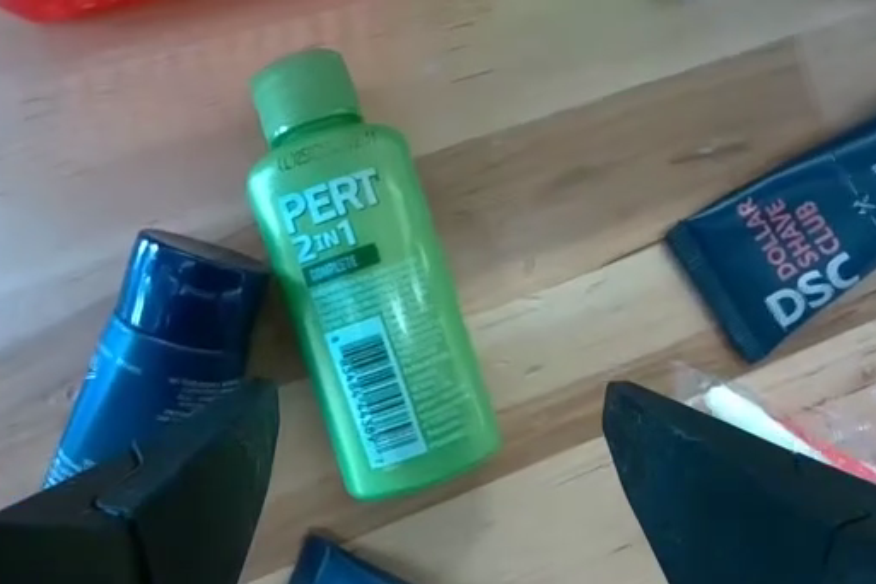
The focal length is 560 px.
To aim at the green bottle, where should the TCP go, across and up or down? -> Left by 1.4 cm; up by 1.7 cm
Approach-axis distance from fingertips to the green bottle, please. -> Around 1.1 cm
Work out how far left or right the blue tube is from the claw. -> Left by 5.5 cm
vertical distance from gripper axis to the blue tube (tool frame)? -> Up by 1.2 cm
